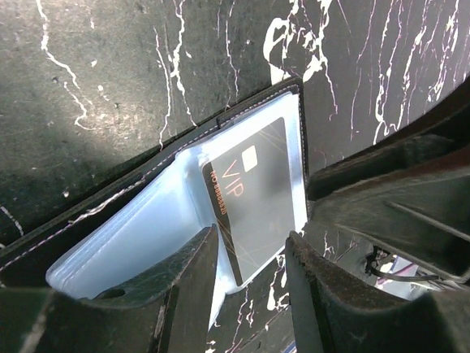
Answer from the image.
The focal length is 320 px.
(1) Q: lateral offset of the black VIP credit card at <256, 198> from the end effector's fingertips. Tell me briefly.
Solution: Roughly 3mm to the right for the black VIP credit card at <256, 198>.
